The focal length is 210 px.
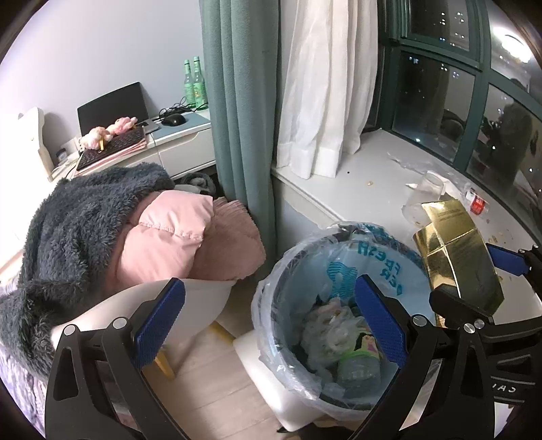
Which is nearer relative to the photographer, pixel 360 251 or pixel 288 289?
pixel 288 289

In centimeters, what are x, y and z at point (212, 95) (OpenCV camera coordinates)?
(-13.7, -30.3, 42.8)

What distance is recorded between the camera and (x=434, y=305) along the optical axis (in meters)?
0.096

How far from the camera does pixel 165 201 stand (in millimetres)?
279

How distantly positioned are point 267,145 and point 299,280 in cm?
39.6

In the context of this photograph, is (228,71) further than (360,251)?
Yes

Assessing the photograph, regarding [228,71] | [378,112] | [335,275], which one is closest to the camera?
[335,275]

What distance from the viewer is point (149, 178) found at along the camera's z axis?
31.6cm

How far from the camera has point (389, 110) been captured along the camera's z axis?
0.861 m

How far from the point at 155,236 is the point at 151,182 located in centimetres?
12.2

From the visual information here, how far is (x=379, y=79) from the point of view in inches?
29.92

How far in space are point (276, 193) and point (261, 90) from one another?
356mm

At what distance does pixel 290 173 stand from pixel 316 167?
0.077 meters

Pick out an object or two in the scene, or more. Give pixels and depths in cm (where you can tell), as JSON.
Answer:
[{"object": "blanket", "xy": [78, 217]}, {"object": "curtain", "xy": [237, 102], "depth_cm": 39.1}, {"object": "cushion", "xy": [173, 230], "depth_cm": 25.8}, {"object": "bin", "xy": [339, 318], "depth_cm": 28.9}]

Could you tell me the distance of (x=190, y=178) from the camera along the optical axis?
1.959 feet

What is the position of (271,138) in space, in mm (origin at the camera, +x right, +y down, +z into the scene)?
(5, -226, 544)

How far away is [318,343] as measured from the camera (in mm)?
266

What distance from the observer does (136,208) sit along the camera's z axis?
0.268 metres
